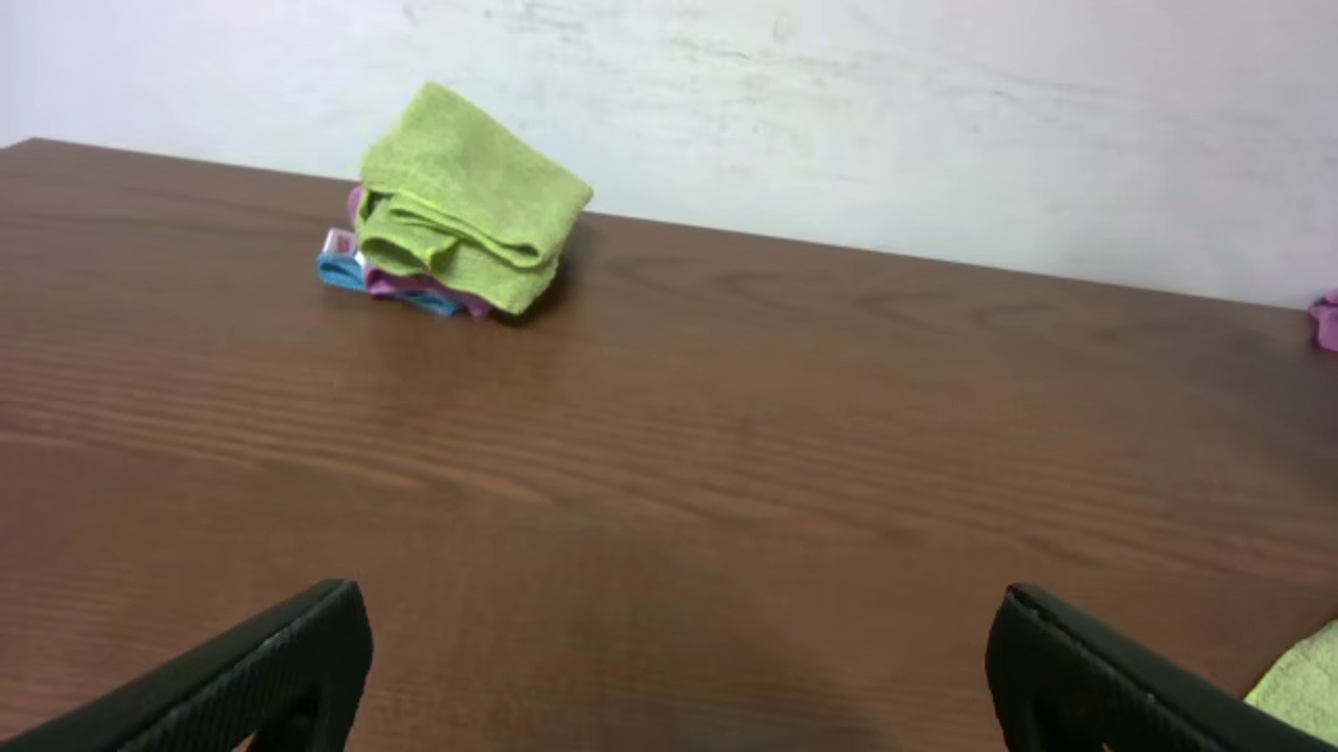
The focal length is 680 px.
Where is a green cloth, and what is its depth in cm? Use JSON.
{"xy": [471, 207], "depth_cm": 40.6}
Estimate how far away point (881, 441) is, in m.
0.395
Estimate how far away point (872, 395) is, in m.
0.432
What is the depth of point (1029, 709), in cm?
8.5
